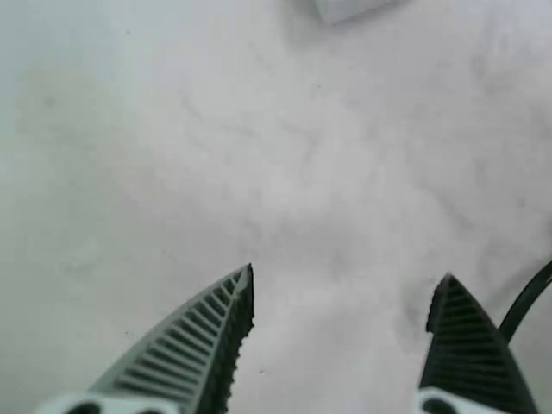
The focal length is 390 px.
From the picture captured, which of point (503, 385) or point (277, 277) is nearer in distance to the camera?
point (503, 385)

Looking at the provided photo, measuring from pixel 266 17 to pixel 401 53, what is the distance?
58mm

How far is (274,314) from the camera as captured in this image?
16.2cm

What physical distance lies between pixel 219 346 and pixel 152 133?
10.6 cm

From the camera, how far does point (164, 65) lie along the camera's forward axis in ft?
0.546

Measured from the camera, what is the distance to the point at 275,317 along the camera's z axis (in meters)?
0.162

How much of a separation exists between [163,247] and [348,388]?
0.096 meters

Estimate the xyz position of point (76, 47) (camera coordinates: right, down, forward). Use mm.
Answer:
(-87, -69, 170)

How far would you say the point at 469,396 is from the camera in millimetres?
80

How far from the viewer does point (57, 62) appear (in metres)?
0.171

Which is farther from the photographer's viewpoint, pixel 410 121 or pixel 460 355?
pixel 410 121

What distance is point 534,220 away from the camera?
0.153 metres

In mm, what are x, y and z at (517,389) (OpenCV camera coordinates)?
(49, 37, 79)

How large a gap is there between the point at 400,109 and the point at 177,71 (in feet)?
0.310

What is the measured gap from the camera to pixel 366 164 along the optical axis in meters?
0.159

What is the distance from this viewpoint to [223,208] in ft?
0.537

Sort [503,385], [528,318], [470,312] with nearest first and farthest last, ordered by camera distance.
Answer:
[503,385], [470,312], [528,318]

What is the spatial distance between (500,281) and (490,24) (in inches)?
4.01

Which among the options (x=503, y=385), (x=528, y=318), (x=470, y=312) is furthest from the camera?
(x=528, y=318)

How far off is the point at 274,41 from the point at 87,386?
167 millimetres

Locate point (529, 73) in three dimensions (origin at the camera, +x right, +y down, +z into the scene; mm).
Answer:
(100, -53, 154)

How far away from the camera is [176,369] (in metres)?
0.085

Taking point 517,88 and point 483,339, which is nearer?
point 483,339
